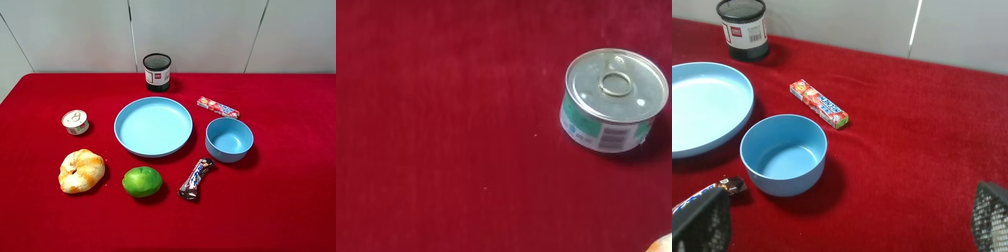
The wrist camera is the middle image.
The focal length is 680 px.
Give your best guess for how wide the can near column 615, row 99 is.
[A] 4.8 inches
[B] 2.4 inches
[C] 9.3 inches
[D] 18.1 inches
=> B
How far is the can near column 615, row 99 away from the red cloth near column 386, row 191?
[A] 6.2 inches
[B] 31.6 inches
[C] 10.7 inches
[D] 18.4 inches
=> A
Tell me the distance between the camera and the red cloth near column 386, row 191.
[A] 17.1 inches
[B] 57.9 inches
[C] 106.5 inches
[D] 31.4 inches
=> A
